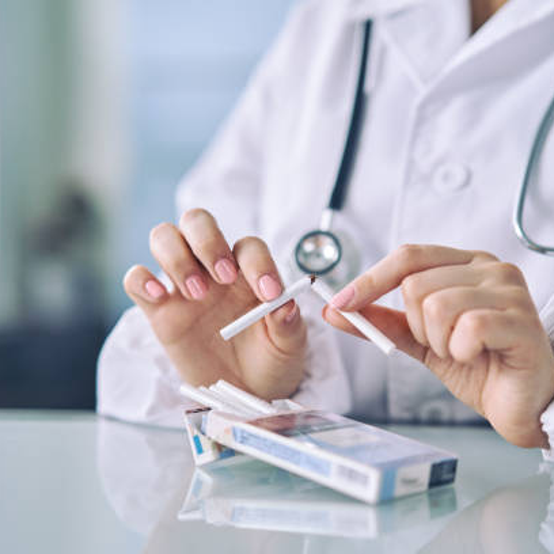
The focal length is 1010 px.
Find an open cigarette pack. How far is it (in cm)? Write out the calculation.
Location: (312, 444)
Opposite edges: (185, 414), (451, 479)
Size in the image = sqrt((451 - 185)**2 + (479 - 414)**2) = 274 px
Actual size ~ 9.2 cm
Depth = focal length * actual size / size in the image = 1010 * 9.2 / 274 = 33.9 cm
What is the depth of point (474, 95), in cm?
49.3
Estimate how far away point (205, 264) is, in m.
0.416
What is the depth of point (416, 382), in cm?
47.3
